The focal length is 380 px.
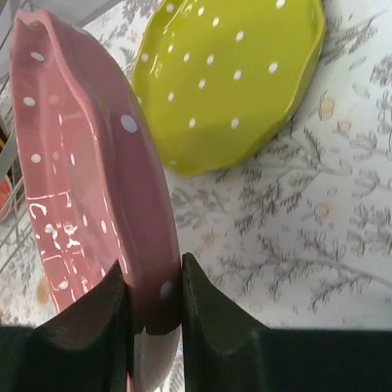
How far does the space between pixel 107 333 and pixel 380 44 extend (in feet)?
0.80

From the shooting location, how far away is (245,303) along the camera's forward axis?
0.28 meters

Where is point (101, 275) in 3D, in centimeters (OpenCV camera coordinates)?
(-5.5, 4.6, 21.7)

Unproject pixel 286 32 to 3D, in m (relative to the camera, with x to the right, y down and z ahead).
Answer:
(0.063, -0.115, 0.278)

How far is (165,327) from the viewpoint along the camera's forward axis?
12.3 centimetres

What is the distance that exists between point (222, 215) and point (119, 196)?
19.6 cm

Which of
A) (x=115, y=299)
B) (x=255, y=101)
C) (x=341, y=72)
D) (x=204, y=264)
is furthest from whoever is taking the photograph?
(x=204, y=264)

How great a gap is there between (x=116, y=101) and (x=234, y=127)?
0.18m

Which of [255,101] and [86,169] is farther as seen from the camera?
[255,101]

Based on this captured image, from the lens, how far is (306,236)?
0.839ft

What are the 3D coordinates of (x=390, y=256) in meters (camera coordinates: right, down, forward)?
(0.108, 0.034, 0.220)

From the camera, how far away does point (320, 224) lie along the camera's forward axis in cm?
25.1

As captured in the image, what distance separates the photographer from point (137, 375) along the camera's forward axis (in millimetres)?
114

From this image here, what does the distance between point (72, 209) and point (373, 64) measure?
0.21 meters

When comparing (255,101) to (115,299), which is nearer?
(115,299)

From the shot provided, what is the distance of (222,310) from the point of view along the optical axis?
0.09m

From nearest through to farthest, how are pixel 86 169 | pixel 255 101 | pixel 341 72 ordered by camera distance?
pixel 86 169 < pixel 341 72 < pixel 255 101

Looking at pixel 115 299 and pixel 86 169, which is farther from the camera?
pixel 86 169

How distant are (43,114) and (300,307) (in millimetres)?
207

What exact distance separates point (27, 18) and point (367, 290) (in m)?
0.22

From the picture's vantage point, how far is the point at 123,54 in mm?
441

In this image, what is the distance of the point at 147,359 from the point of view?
0.12m

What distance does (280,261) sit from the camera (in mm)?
266
